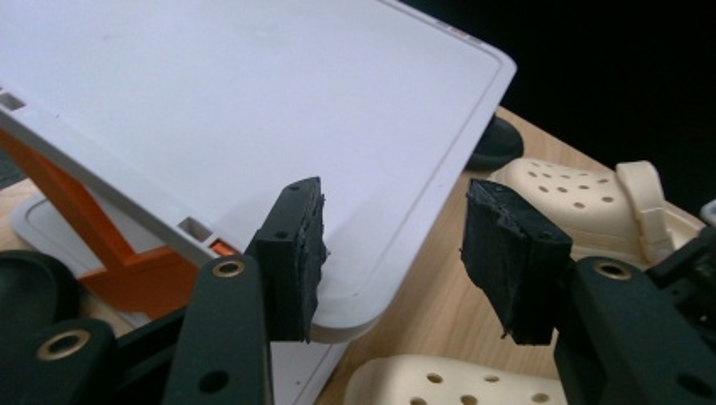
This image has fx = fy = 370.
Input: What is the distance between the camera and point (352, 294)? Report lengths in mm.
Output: around 115mm
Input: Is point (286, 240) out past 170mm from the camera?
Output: no
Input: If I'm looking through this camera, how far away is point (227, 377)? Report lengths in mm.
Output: around 49mm
